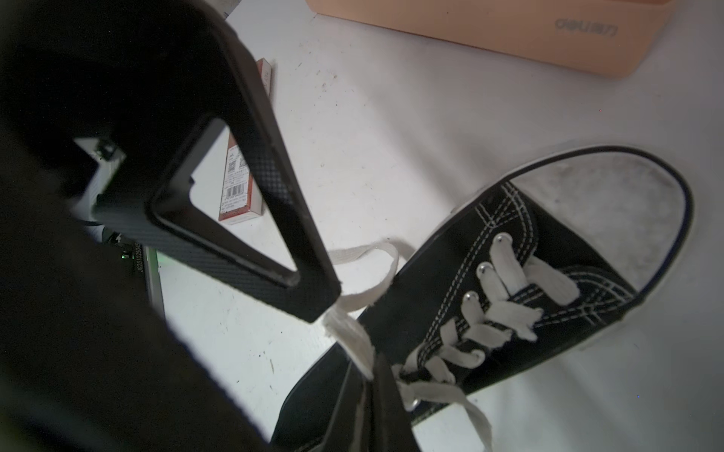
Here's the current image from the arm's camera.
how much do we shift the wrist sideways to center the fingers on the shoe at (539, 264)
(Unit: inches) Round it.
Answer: Just about 3 in right.
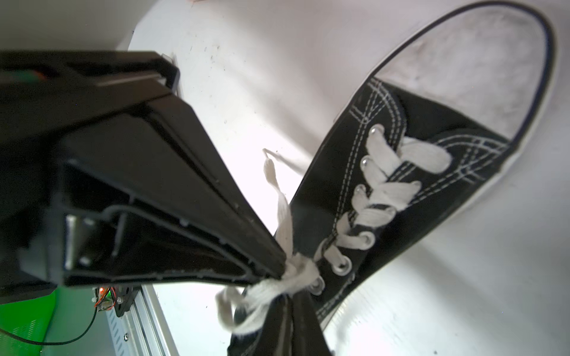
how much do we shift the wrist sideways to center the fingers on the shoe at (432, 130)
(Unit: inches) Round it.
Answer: Just about 3 in right.
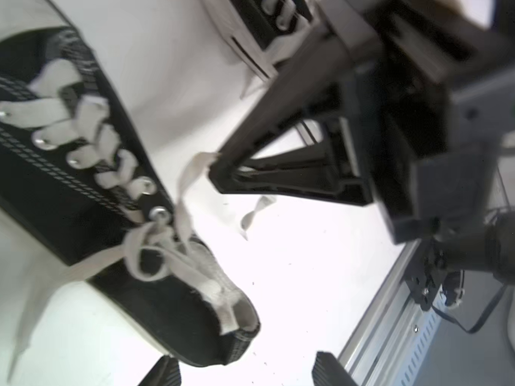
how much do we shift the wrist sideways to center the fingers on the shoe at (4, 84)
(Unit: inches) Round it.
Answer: Just about 4 in left.
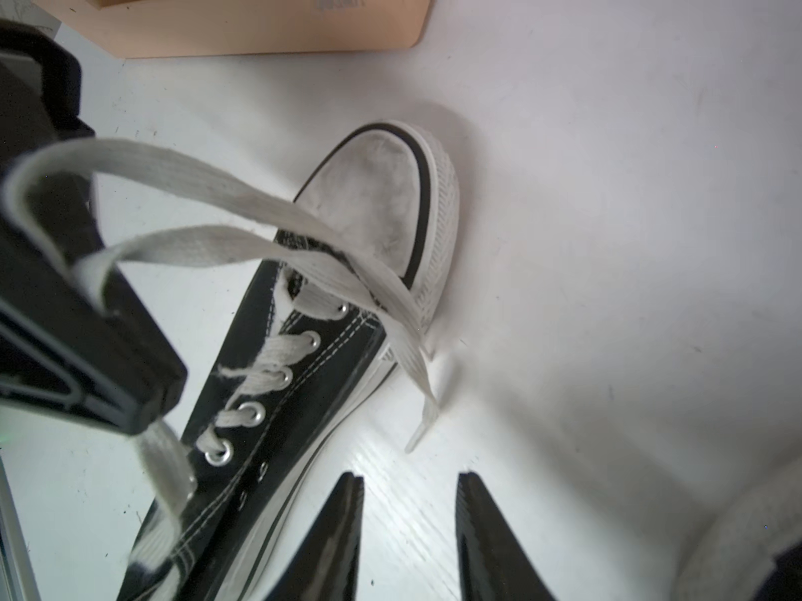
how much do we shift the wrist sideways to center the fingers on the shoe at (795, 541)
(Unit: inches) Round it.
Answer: Just about 4 in right.
